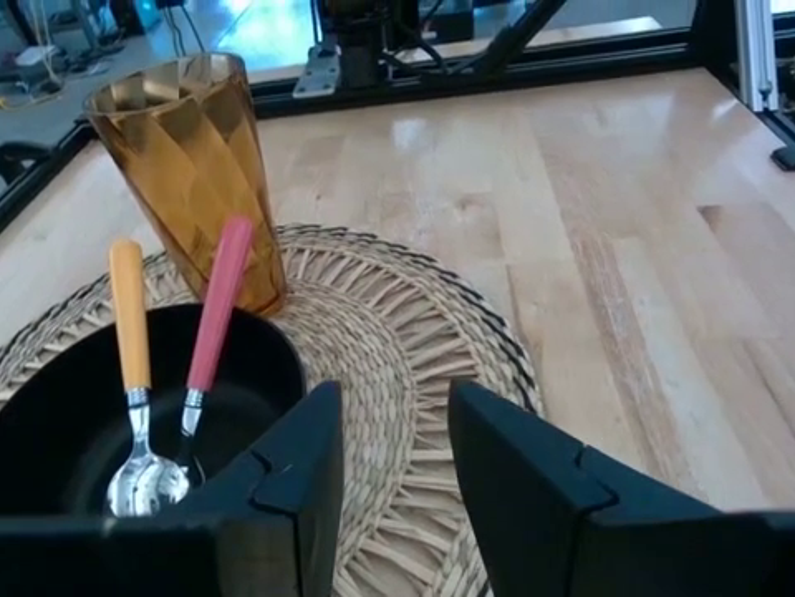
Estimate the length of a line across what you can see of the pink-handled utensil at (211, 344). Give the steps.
Physical size: about 13.6 cm
Edges: (185, 471), (238, 218)
Size in the image = sqrt((238 - 185)^2 + (471 - 218)^2) = 258 px
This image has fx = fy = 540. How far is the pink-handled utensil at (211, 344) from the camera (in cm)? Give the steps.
Distance from the camera = focal length * physical size / size in the image = 540 * 13.6 / 258 = 28.5 cm
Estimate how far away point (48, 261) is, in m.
0.490
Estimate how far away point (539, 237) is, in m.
0.397
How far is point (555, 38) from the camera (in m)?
0.634
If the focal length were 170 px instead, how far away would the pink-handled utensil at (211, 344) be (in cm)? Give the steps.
Distance from the camera = focal length * physical size / size in the image = 170 * 13.6 / 258 = 9.0 cm
